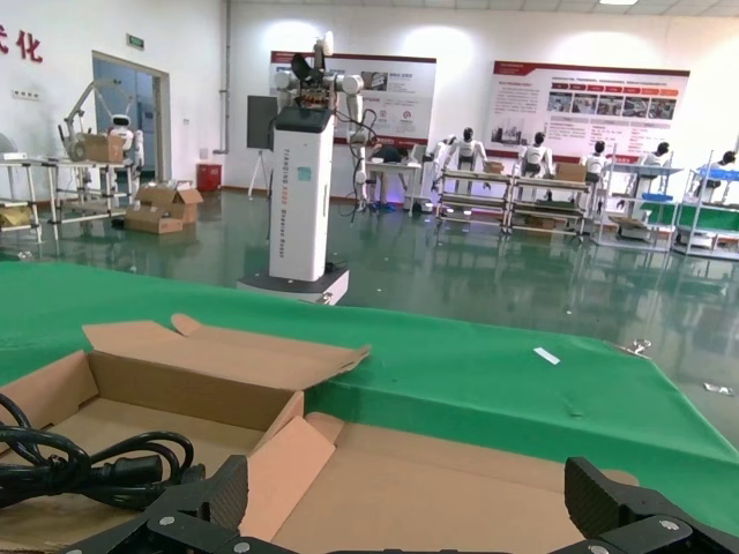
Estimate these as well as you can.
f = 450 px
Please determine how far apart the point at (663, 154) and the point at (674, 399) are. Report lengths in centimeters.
That's roughly 640.4 centimeters.
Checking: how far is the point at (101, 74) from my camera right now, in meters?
Close to 5.441 meters.
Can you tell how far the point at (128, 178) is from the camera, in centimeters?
Maybe 520.9 centimeters.
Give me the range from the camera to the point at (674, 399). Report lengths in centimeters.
57.0 centimeters or so.
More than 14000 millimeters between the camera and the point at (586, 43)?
no
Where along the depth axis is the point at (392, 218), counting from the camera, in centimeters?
It's about 616.0 centimeters away.
